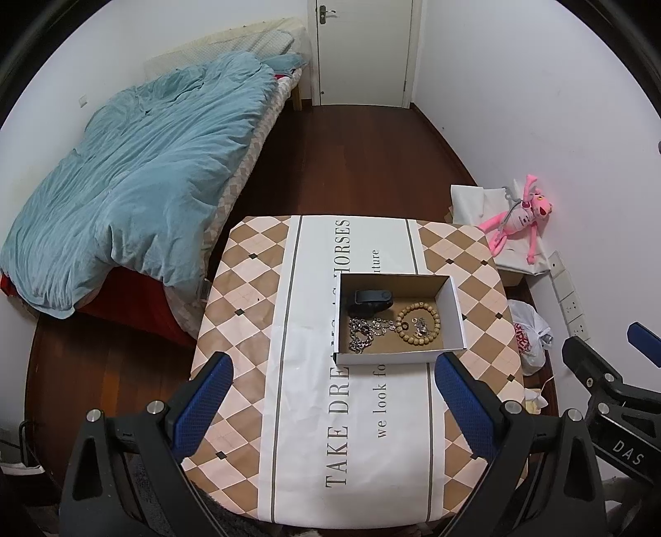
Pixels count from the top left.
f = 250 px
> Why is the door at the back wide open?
The door at the back is actually closed, not wide open.
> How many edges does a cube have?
A cube has 12 edges.
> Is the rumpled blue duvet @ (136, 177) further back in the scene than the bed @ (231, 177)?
Nope
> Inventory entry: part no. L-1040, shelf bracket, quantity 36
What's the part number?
L-1040
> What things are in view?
In view are a bed with a duvet, a table with a runner, an open box holding a beaded bracelet, a chain and a dark object, a pink toy, a door, and gripper jaws.
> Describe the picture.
A gripper's wide-angle view shows a small bedroom with a patterned table in front, an open box of jewelry on it, and an unmade bed to the left.
